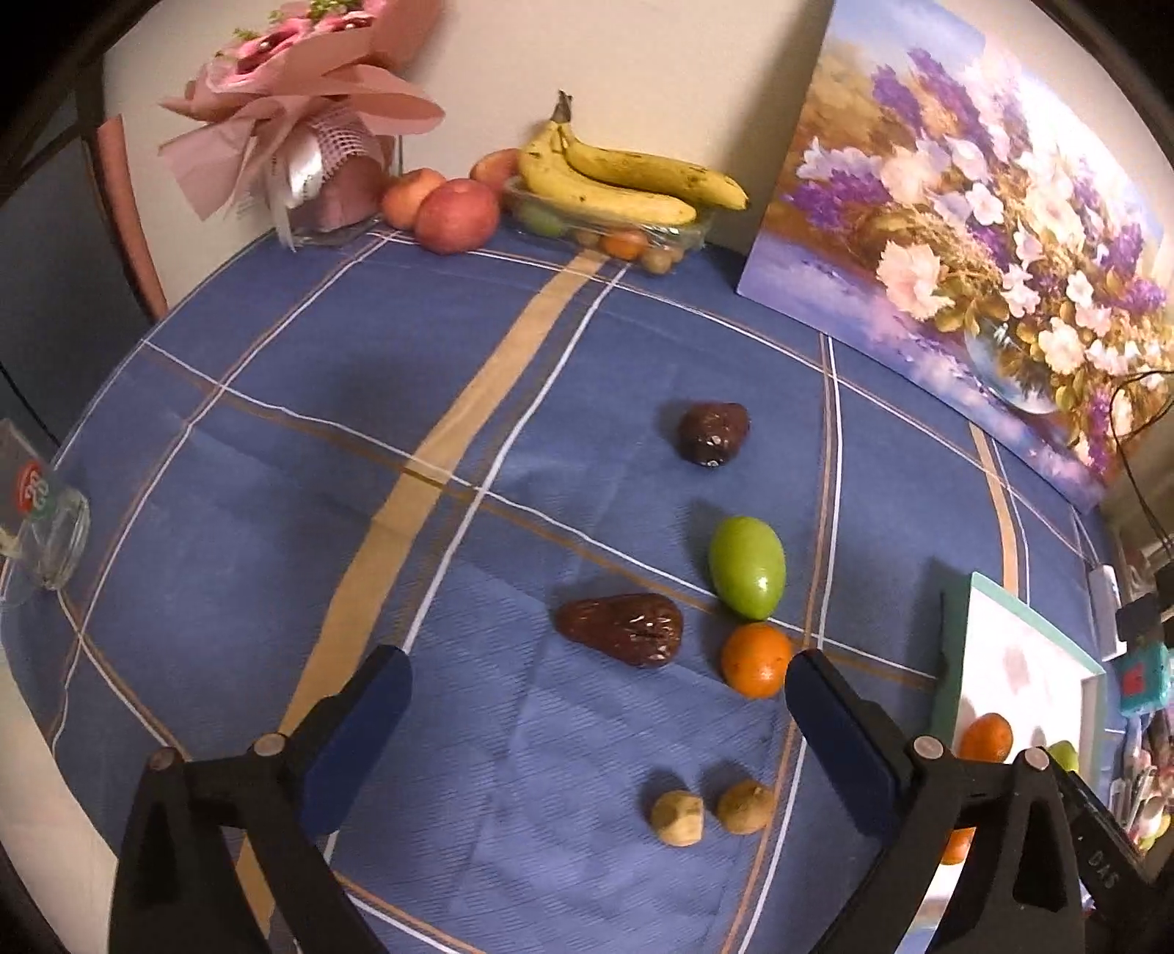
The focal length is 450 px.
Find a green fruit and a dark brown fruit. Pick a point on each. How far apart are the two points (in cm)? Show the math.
Green fruit: at (747, 567), depth ≈ 19.8 cm
Dark brown fruit: at (624, 630), depth ≈ 18.1 cm
Gap across the image ≈ 6.2 cm
Depth gap = 19.8 - 18.1 = 1.7 cm
Distance = sqrt(gap across the image^2 + depth gap^2) = sqrt(6.2^2 + 1.7^2) = 6.4 cm
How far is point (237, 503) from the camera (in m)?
0.200
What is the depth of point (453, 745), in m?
0.167
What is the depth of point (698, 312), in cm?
33.3
